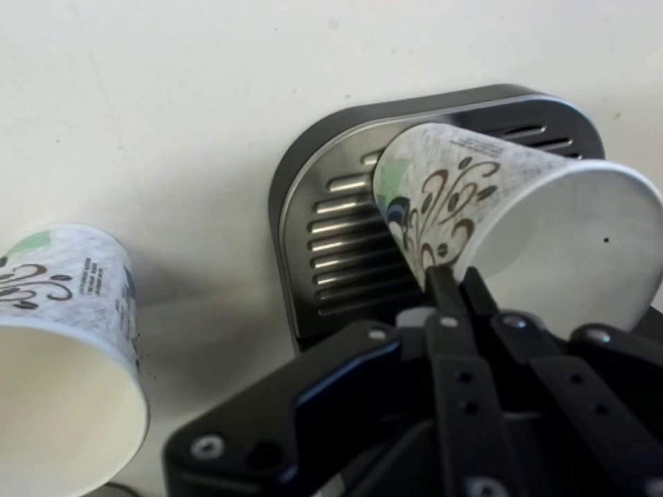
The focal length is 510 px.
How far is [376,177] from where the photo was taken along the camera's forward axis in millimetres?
258

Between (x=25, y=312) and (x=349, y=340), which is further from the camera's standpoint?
(x=25, y=312)

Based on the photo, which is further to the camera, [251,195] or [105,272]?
[251,195]

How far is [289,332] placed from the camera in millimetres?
346

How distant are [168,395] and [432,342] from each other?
273mm

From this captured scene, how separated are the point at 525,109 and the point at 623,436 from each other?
22.0 cm

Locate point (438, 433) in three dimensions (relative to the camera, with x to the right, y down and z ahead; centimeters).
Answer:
(1.7, 3.0, 8.2)

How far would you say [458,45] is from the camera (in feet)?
0.92

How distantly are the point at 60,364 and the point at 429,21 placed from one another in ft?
0.83

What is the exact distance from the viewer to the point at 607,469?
0.07 metres

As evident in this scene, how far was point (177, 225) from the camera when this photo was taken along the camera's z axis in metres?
0.29

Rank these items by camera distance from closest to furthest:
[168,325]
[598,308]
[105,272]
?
1. [598,308]
2. [105,272]
3. [168,325]

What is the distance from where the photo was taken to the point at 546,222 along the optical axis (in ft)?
0.70

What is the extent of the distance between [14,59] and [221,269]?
0.14 metres

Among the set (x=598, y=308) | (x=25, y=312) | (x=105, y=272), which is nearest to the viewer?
(x=25, y=312)

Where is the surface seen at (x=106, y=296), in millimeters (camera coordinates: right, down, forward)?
(-96, 20, 221)

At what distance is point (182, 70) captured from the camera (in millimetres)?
252

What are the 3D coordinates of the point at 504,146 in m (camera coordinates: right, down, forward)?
(0.065, -0.038, 0.188)

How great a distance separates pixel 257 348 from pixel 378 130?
0.17 metres

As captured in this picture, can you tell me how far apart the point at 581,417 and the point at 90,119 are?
0.25 meters

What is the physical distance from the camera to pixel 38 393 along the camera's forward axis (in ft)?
0.77

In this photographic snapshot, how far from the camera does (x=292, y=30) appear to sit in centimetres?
25.6

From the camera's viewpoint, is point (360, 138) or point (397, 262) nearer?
point (360, 138)
